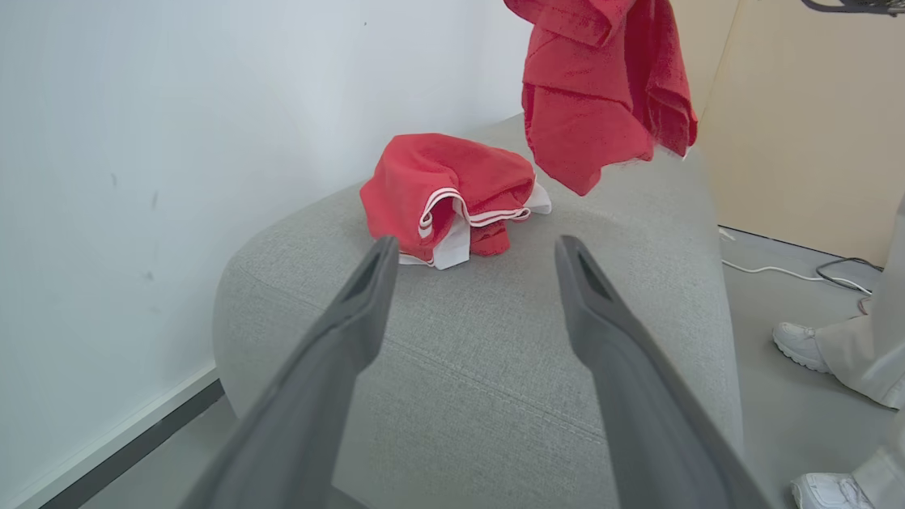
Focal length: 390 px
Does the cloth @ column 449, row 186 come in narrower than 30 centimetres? Yes
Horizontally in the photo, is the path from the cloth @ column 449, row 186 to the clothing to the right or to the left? right
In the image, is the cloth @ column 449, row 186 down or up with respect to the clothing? up
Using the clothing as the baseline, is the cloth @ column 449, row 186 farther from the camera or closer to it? closer
